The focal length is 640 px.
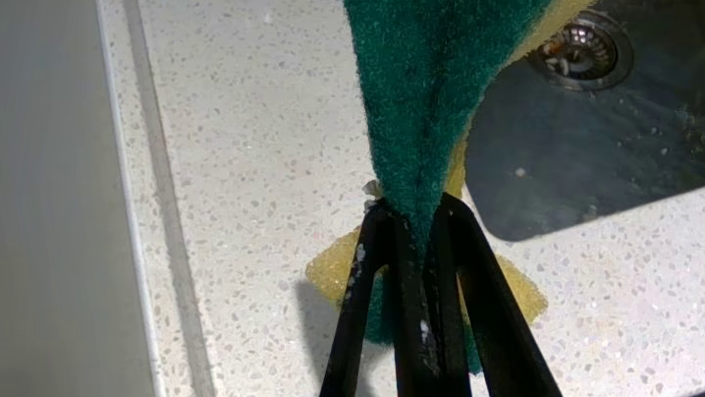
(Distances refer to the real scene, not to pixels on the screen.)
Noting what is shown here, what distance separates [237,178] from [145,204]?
5.3 centimetres

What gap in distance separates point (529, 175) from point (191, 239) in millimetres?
320

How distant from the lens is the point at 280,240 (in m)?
0.335

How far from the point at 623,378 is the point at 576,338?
0.026 m

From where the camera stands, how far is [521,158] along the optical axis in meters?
0.558

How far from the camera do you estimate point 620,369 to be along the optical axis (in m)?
0.277

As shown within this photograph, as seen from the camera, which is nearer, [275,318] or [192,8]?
[275,318]

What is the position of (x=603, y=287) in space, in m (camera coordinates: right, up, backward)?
(0.117, -0.042, -0.295)

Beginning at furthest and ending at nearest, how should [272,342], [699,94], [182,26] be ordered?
[699,94] → [182,26] → [272,342]

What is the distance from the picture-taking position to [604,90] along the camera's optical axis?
0.602 meters

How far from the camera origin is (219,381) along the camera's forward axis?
0.296m

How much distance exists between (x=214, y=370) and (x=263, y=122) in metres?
0.149

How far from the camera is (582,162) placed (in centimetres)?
55.7

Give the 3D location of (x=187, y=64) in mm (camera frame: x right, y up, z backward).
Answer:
(-102, 82, -403)

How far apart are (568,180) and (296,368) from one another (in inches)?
13.34

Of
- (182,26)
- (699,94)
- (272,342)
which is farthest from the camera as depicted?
(699,94)

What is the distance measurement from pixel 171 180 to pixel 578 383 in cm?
23.5

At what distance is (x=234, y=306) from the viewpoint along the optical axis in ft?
1.037

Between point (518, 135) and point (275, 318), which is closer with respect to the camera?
point (275, 318)

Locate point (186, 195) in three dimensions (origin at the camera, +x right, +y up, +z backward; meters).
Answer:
(-0.091, 0.001, -0.353)

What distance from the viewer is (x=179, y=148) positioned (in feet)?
1.214

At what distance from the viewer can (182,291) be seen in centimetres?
31.0

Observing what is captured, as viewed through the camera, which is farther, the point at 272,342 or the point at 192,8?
the point at 192,8
